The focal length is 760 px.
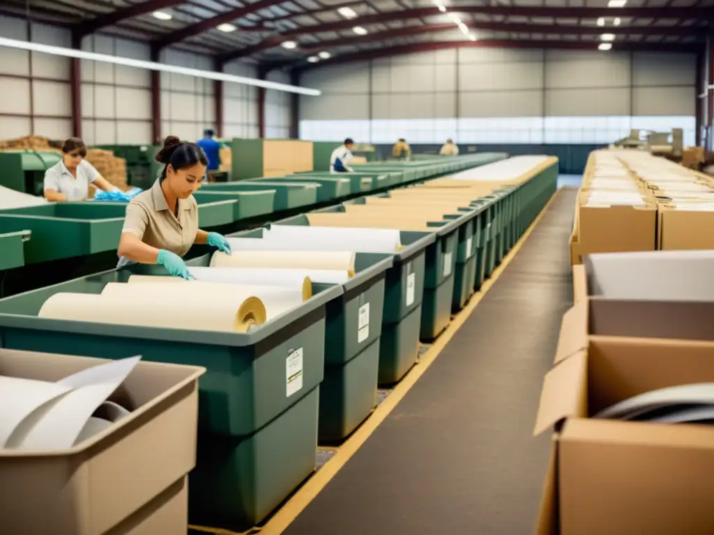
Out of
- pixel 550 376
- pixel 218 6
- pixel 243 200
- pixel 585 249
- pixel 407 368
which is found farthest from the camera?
pixel 218 6

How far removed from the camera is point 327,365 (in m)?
3.03

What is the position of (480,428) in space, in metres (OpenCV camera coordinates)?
(0.56, 0.72, 3.39)

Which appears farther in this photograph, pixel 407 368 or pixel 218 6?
pixel 218 6

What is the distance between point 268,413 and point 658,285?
121cm

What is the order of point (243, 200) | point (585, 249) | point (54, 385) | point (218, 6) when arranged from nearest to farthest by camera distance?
1. point (54, 385)
2. point (585, 249)
3. point (243, 200)
4. point (218, 6)

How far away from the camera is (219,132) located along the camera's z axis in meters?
23.9

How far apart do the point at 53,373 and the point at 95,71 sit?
1847 centimetres

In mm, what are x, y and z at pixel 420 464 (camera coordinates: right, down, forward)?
(250, 780, 2994)

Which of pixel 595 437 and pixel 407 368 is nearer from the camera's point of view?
pixel 595 437

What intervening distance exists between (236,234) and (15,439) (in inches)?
94.5

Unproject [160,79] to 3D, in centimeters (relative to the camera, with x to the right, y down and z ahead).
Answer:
(-550, -524, 2111)

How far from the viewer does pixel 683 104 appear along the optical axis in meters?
24.5

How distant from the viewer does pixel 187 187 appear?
309 cm

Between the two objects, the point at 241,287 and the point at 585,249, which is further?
the point at 585,249

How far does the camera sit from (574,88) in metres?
25.6

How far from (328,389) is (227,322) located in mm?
963

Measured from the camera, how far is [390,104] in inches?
1098

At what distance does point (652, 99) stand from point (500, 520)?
24.9m

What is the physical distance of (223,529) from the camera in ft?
7.82

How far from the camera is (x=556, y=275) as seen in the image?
25.4ft

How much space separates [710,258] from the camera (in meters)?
2.25

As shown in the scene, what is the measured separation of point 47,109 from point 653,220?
16.7 meters
